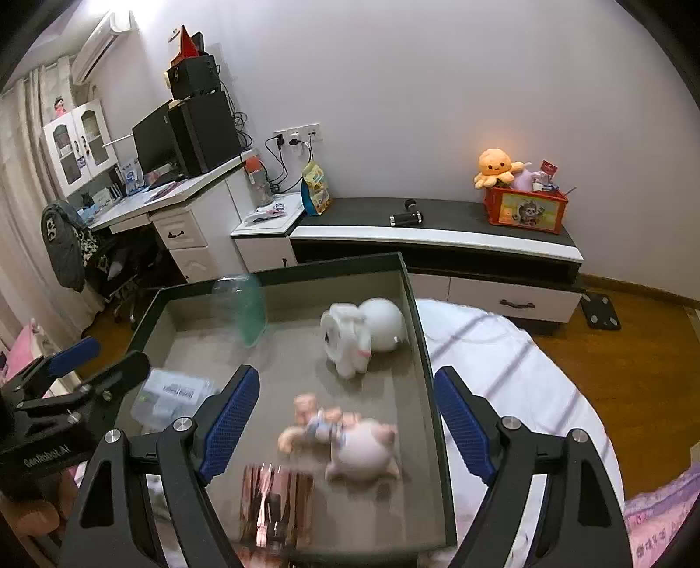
Operator: what is distance of the point at column 498, row 293 to the camera
Robot: 0.902 meters.
Operator: what is distance of the point at column 278, row 170 to the camera
Robot: 1.232 meters.
Operator: what is distance of the point at column 366, row 495 to the camera
Robot: 0.147 meters.
Operator: what is distance of the point at column 296, row 94 to the camera
Robot: 0.941 meters.
Operator: what is distance of the point at column 319, row 258 to the camera
Robot: 1.115 meters.
Operator: what is distance of the point at column 464, row 498 to the camera
Robot: 0.131 meters.
Operator: How far away from the viewer does the point at column 281, row 194 sit?
Robot: 1.298 meters.
